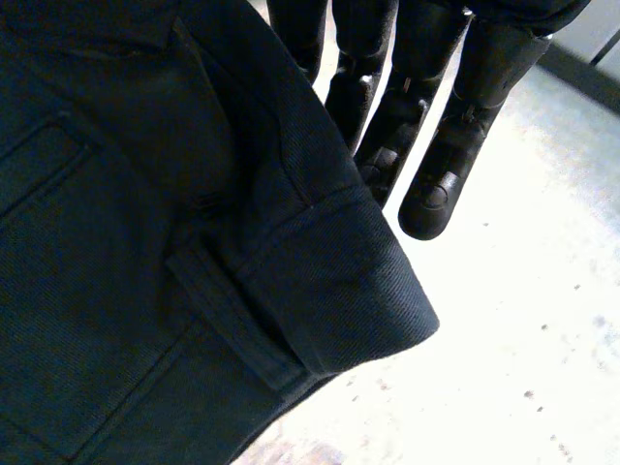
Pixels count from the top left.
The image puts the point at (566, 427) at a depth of 55 cm.
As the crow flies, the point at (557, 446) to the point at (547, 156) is 64 cm.
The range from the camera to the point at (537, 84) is 107 cm.
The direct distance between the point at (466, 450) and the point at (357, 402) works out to 16 cm.
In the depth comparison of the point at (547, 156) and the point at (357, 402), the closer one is the point at (357, 402).
